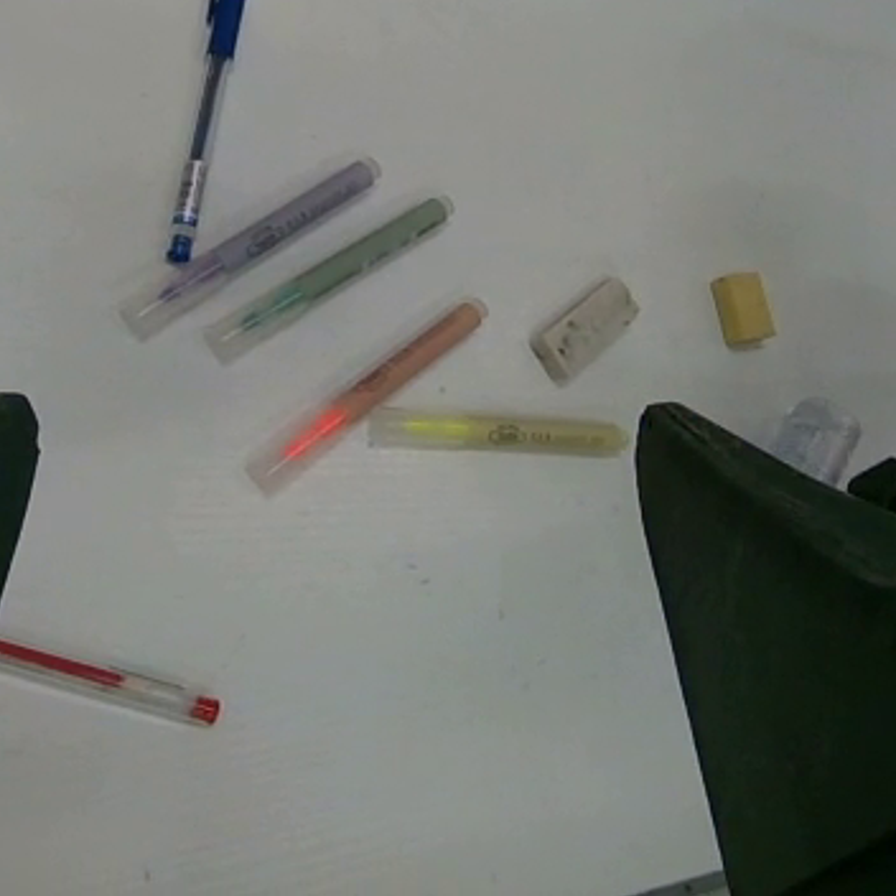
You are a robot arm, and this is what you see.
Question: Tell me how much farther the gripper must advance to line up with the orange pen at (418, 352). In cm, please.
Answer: Roughly 15 cm

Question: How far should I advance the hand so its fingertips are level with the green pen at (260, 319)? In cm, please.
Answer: Roughly 14 cm

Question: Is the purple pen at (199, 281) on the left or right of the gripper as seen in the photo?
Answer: Left

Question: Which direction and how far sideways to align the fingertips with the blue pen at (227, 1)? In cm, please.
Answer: 5 cm to the left

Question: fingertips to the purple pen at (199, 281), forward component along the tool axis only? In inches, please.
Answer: Roughly 6 in

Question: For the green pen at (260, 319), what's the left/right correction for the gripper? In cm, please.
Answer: 3 cm to the left

